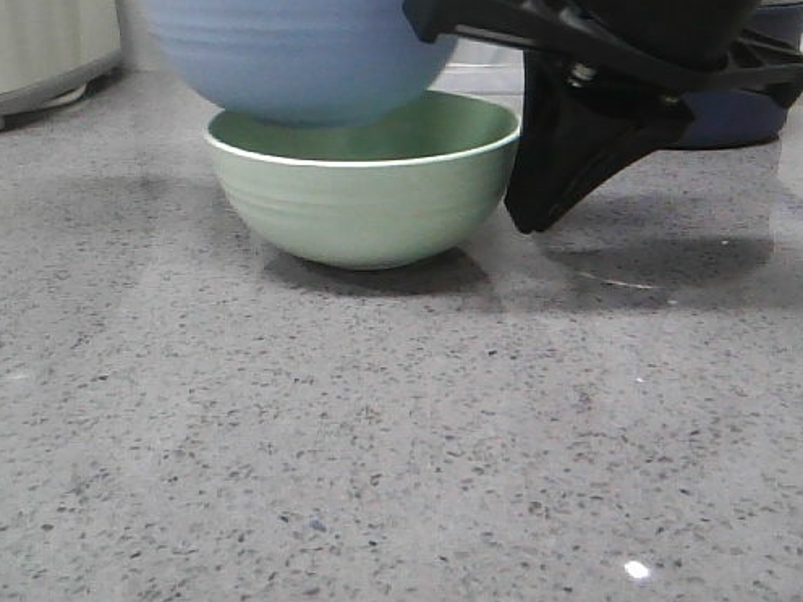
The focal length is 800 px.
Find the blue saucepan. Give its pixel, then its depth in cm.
(729, 115), 48.8 cm
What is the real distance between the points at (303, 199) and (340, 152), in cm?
11.9
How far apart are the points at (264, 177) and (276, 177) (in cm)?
0.5
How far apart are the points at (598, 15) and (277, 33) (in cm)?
10.5
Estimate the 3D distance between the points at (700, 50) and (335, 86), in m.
0.122
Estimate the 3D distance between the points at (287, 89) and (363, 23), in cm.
3.6
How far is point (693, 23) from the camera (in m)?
0.238
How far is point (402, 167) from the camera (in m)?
0.278
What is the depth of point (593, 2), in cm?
24.7
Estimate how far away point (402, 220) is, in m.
0.290
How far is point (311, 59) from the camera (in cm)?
27.2
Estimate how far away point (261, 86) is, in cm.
28.0
